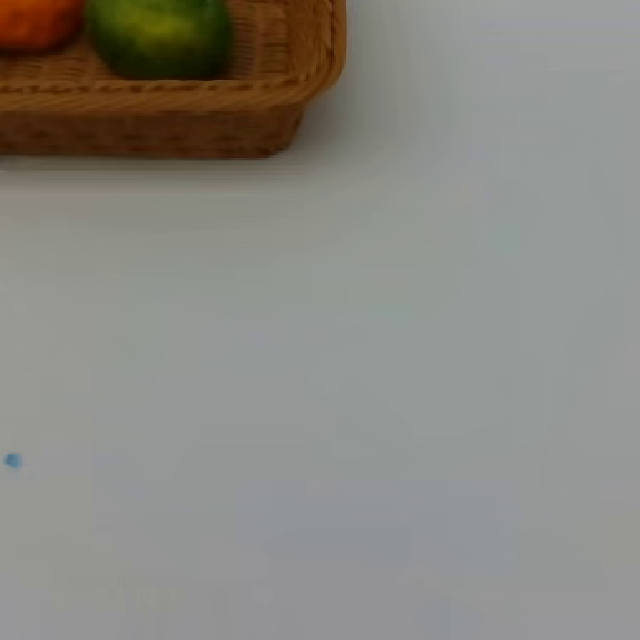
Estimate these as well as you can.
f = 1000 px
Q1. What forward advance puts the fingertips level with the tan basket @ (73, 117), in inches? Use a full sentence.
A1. In the pointing direction, the distance still to close between the jaws and the tan basket @ (73, 117) is 15.4 in.

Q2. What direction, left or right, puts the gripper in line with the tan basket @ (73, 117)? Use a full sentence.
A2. Compared with the jaws, the tan basket @ (73, 117) is off to the left.

